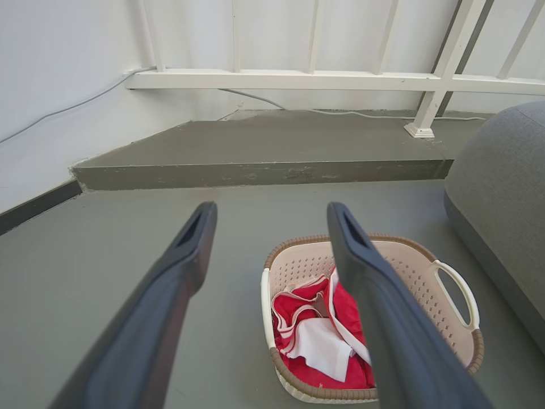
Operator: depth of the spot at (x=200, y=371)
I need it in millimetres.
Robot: about 439 millimetres
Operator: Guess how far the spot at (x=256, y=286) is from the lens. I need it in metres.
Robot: about 0.551 metres
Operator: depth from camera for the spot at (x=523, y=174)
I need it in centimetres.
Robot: about 46.2 centimetres
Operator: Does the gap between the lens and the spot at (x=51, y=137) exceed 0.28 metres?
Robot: yes
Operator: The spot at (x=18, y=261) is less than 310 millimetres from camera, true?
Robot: no
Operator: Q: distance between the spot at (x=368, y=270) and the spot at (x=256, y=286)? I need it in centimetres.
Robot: about 49.8 centimetres
